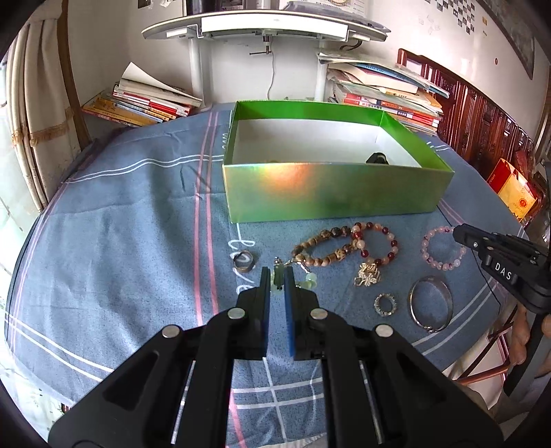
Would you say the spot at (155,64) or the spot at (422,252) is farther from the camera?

The spot at (155,64) is deeper.

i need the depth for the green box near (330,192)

20.1 cm.

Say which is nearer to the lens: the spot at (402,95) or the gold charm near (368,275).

Closer: the gold charm near (368,275)

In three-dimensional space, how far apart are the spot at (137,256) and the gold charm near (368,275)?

Around 22.8 cm, point to point.

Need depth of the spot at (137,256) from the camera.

I'd say 18.7 cm.

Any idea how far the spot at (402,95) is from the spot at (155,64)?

Looks like 66.6 cm.

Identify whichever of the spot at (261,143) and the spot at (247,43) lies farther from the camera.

The spot at (247,43) is further.

